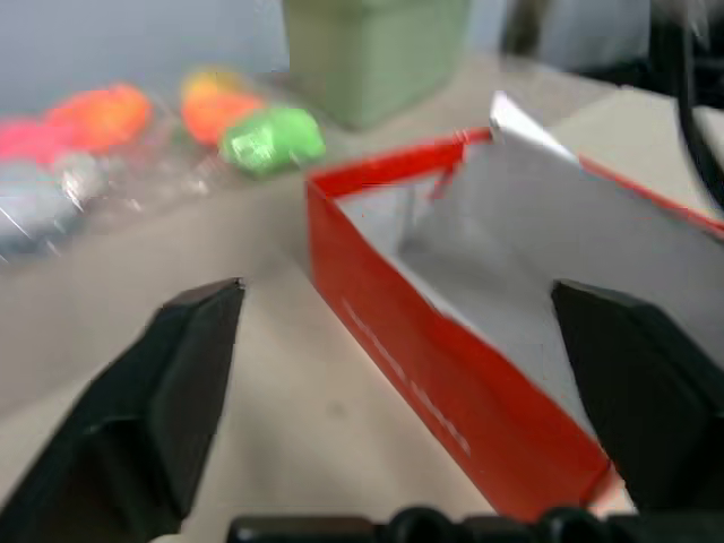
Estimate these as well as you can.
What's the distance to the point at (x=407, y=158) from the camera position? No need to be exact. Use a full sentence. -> The distance from the camera to the point at (x=407, y=158) comes out to 27cm.
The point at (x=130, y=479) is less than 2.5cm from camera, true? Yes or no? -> no
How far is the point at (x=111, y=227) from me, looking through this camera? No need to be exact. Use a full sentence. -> The scene depth at the point at (x=111, y=227) is 34cm.
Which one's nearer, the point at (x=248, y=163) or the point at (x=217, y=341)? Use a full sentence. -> Depth-wise, of the point at (x=248, y=163) and the point at (x=217, y=341), the nearer is the point at (x=217, y=341).
